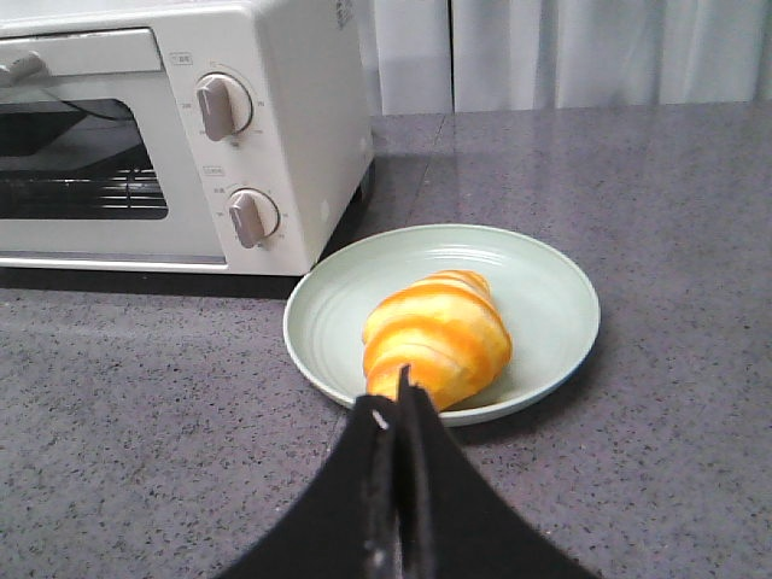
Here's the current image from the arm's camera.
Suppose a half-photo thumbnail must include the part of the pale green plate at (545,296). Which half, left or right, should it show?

Right.

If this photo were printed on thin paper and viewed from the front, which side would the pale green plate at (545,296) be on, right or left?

Right.

